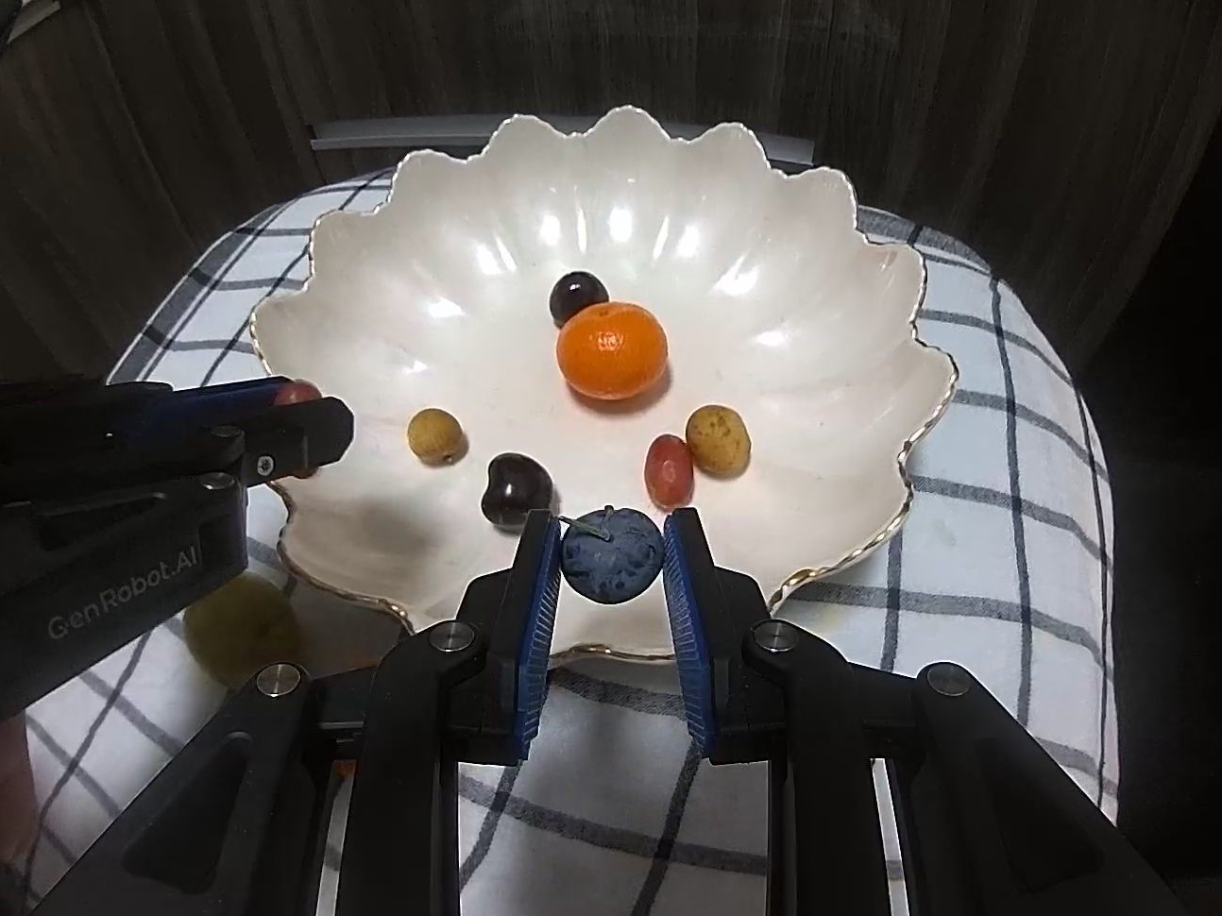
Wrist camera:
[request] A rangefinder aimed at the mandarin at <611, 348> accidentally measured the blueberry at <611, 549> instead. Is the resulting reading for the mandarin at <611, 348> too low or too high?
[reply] too low
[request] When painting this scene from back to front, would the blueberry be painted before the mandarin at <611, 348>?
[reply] no
